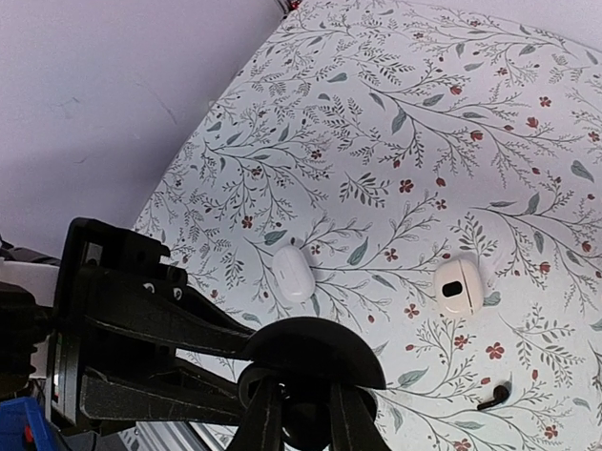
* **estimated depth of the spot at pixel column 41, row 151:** 42.0 cm
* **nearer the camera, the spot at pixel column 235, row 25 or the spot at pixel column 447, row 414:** The spot at pixel column 447, row 414
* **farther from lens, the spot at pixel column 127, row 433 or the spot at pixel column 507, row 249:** The spot at pixel column 127, row 433
